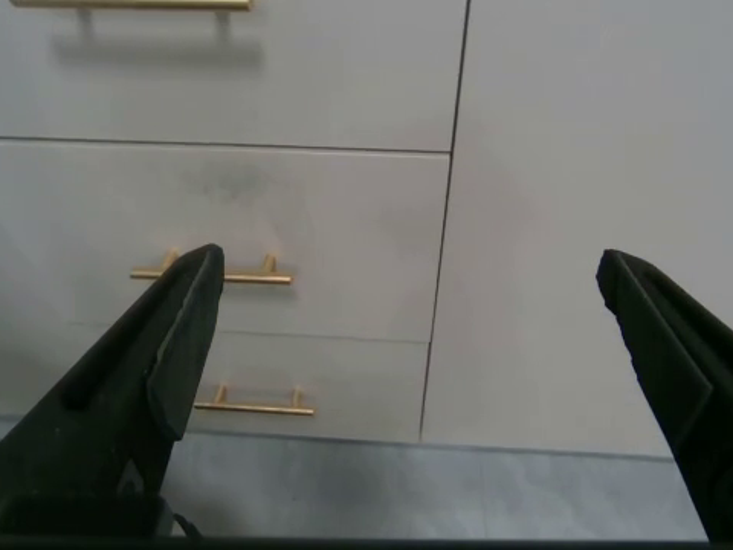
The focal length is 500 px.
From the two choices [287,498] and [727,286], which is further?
[287,498]

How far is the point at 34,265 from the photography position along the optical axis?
1.615 ft

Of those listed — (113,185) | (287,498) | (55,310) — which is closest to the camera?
(113,185)

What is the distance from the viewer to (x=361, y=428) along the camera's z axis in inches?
26.40

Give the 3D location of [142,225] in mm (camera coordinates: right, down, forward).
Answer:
(-197, -44, 442)

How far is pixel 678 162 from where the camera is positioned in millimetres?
353

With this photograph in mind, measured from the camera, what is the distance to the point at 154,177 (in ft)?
1.32

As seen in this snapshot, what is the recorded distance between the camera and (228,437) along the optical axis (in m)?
0.81

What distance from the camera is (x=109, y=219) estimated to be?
1.440ft

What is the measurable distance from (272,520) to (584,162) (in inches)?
25.03

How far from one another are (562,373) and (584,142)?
0.30 metres

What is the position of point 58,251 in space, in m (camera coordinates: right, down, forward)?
(-0.292, -0.023, 0.476)

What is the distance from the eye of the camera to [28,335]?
1.928 feet

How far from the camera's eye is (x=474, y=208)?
39.8 cm

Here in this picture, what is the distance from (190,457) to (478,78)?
72.1 centimetres

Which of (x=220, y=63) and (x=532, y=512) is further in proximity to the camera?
(x=532, y=512)

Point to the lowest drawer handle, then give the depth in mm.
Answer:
[255, 408], 607 mm

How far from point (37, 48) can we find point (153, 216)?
14.6cm
